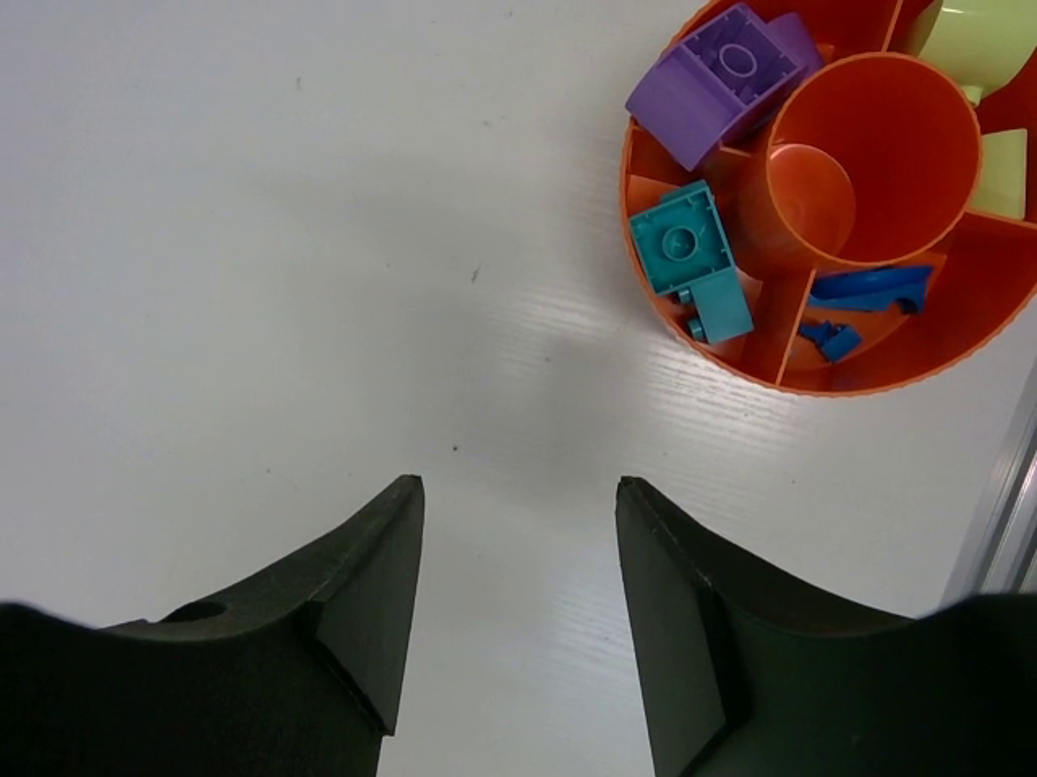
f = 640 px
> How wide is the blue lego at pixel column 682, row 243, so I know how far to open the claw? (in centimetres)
3 centimeters
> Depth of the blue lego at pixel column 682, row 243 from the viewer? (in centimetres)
24 centimeters
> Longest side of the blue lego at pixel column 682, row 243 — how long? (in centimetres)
6 centimeters
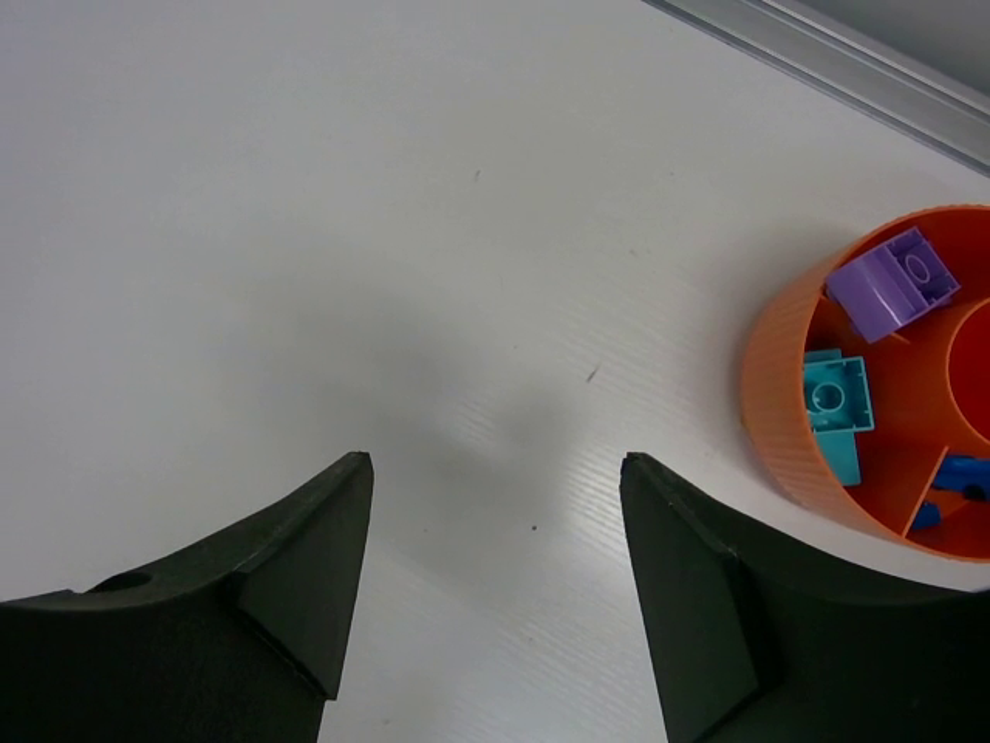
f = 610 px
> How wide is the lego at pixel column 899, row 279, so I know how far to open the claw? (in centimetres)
3 centimeters
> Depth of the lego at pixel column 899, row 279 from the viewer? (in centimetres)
23 centimeters
